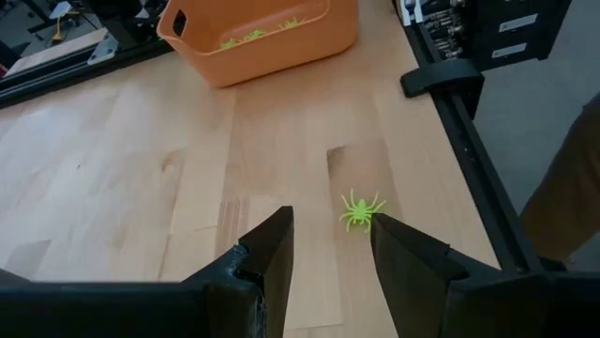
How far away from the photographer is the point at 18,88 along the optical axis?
0.51m

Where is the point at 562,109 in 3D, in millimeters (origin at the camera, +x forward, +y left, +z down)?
(1136, -981, -238)

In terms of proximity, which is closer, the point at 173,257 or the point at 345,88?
the point at 173,257

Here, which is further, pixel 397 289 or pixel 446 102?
pixel 446 102

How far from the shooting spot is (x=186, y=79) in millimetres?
392

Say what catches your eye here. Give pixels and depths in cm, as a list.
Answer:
- lime-green spider trinket (361, 208): 21.0 cm
- black frame rail (473, 160): 21.2 cm
- bare wooden table (113, 169): 33.0 cm
- orange tray (263, 38): 29.4 cm

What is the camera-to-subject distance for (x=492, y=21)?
41.1 cm

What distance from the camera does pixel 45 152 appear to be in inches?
15.71

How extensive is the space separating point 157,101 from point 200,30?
0.10m

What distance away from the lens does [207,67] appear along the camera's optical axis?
31.9 cm

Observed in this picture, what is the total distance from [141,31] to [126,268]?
1.183ft

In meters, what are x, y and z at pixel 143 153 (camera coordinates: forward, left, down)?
(0.330, 0.173, -0.021)

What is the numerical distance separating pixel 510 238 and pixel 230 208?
195mm

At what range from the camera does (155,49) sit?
0.45 metres

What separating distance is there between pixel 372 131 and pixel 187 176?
17.5cm

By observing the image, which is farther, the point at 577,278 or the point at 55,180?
the point at 55,180

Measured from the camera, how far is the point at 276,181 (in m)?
0.25

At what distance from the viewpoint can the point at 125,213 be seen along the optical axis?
0.29 meters
